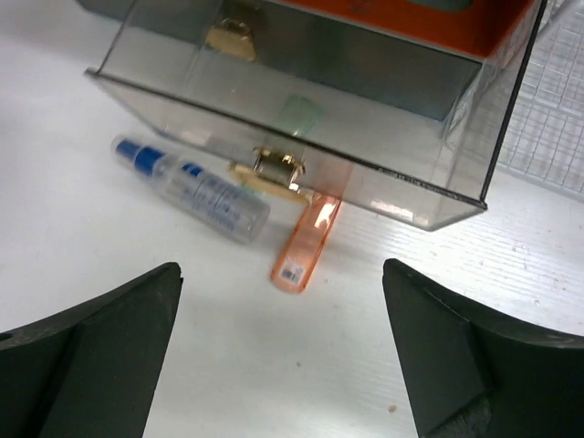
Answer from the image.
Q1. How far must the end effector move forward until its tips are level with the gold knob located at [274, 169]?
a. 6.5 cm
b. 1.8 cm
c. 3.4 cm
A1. c

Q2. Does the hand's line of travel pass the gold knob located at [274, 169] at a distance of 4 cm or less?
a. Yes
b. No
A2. a

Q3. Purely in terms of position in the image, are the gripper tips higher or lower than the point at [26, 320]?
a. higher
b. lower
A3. a

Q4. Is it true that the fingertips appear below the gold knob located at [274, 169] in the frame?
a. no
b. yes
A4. b

